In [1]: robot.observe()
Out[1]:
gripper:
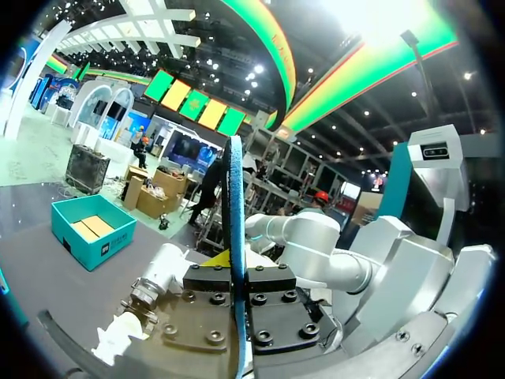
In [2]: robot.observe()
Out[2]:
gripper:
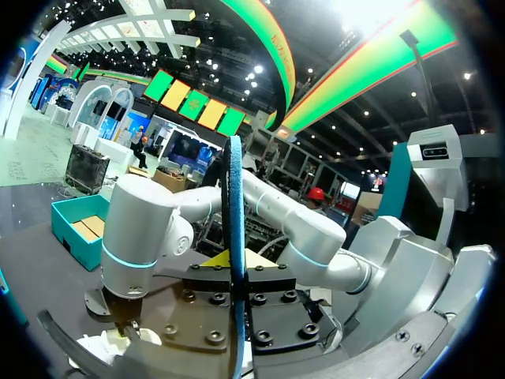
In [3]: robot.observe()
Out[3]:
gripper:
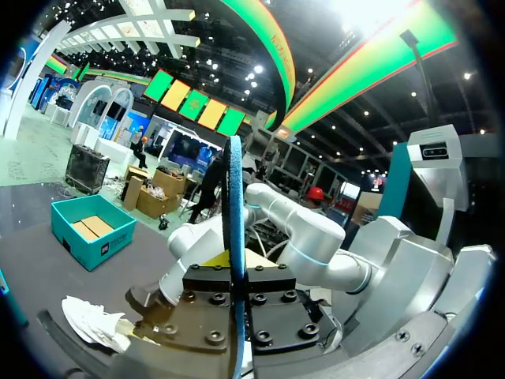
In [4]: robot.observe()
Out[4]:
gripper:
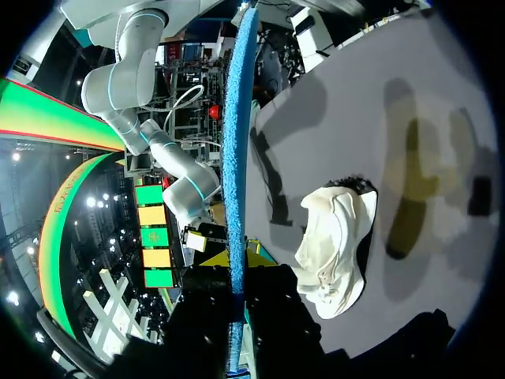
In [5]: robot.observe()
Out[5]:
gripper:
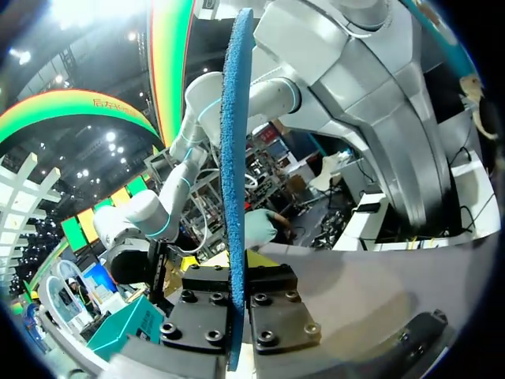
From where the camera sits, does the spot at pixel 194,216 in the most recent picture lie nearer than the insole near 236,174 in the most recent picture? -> No.
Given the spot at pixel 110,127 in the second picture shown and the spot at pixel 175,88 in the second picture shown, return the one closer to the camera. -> spot at pixel 110,127 in the second picture shown
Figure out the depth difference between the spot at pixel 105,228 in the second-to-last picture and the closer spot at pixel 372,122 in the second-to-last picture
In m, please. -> 4.20
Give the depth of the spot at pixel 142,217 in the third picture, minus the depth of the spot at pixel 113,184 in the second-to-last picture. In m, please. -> -2.57
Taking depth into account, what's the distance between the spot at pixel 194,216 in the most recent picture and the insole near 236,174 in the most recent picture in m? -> 2.64
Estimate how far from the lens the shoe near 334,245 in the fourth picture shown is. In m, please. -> 0.20
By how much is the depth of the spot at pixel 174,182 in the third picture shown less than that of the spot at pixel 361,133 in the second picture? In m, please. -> 2.18
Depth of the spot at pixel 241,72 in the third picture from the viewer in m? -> 5.06
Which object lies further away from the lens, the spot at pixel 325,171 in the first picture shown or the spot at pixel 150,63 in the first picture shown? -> spot at pixel 150,63 in the first picture shown
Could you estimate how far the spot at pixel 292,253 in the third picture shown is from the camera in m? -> 0.35
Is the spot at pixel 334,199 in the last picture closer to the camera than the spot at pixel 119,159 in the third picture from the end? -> Yes.
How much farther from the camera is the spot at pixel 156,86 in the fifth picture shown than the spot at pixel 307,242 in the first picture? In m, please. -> 3.33
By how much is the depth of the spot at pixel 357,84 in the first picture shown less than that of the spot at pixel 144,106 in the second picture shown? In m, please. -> 2.62
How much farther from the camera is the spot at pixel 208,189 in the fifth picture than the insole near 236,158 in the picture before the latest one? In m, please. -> 2.38
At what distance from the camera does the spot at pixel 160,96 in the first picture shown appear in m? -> 5.49
